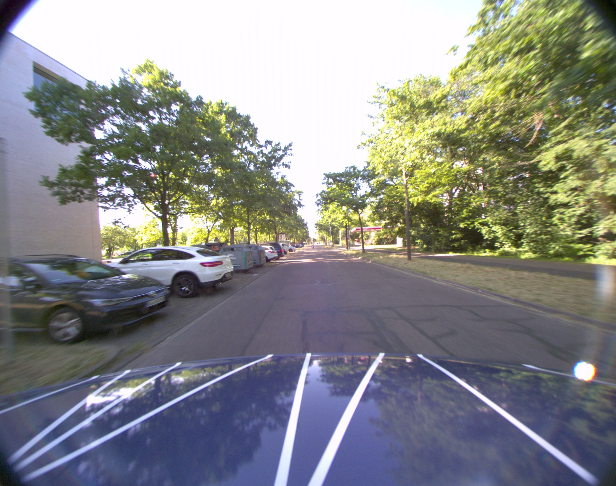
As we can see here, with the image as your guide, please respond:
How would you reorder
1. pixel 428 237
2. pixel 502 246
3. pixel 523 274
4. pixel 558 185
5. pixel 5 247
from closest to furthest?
pixel 523 274, pixel 558 185, pixel 5 247, pixel 502 246, pixel 428 237

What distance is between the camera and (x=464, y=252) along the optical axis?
17079 millimetres

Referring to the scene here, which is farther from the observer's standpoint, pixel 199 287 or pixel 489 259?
pixel 489 259

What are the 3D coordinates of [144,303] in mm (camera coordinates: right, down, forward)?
(-3272, 1163, 4302)

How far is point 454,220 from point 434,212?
1.82 metres

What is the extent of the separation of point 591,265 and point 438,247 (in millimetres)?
12165

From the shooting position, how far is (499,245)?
59.2 feet

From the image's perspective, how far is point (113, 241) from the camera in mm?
60209

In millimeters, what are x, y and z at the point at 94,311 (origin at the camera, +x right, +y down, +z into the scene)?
(-3655, 1131, 3688)

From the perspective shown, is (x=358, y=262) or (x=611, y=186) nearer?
(x=611, y=186)

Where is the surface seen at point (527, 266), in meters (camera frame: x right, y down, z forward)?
(9.47, 0.89, 9.38)

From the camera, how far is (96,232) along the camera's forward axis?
18.4 meters

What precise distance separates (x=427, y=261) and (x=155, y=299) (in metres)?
13.0

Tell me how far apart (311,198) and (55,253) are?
23.3 meters

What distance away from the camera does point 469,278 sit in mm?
7593

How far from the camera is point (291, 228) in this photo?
203ft

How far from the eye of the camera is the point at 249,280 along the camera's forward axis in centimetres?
1053

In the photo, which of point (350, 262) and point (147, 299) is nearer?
point (147, 299)

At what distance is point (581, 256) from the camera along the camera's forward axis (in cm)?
1060

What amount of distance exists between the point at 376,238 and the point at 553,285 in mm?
47762

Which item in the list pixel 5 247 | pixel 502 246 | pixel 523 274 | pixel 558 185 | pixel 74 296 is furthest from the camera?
pixel 502 246

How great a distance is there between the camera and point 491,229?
51.7 feet

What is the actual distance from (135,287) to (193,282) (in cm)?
280
